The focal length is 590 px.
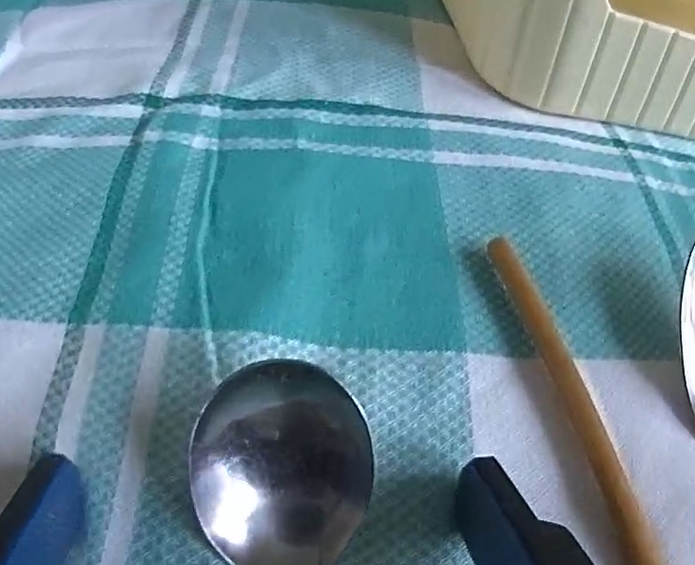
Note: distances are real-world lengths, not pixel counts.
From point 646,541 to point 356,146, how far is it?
14.1cm

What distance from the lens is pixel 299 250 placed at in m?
0.154

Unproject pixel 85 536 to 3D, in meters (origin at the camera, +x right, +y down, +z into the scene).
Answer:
(-0.051, 0.051, 0.101)

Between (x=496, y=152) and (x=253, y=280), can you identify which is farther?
(x=496, y=152)

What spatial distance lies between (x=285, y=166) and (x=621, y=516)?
0.132 meters

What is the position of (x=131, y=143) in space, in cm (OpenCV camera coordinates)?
(-6.8, -4.6, 17.7)

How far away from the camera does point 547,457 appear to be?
4.91 inches

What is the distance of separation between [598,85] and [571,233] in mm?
73

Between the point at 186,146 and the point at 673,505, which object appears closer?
the point at 673,505

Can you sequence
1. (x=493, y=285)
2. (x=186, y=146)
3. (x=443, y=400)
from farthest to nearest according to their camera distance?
(x=186, y=146)
(x=493, y=285)
(x=443, y=400)

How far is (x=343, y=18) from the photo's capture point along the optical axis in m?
0.241

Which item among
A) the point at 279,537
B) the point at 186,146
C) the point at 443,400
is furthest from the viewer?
the point at 186,146

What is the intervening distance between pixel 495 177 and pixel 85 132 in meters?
0.136

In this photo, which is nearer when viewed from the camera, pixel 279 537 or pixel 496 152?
pixel 279 537

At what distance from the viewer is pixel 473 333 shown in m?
0.144

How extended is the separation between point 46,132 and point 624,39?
208mm

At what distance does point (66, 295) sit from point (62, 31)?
154 mm

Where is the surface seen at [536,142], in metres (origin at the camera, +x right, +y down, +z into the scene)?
(0.068, -0.050, 0.198)

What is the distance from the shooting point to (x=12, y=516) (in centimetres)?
8.0

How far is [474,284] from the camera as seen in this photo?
0.154m

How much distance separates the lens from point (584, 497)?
119 mm

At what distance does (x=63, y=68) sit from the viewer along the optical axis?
0.204 meters

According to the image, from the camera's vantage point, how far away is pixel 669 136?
21.9 centimetres
